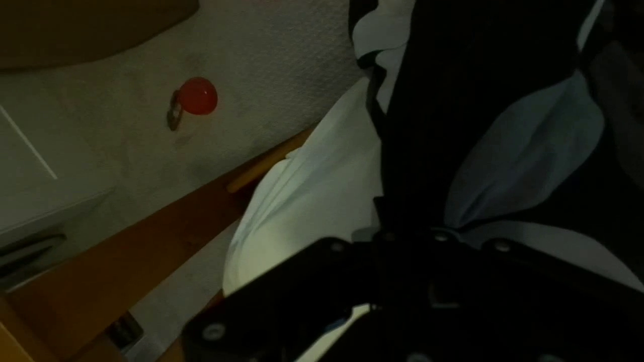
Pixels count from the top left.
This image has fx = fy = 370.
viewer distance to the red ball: 1131mm
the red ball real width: 117mm
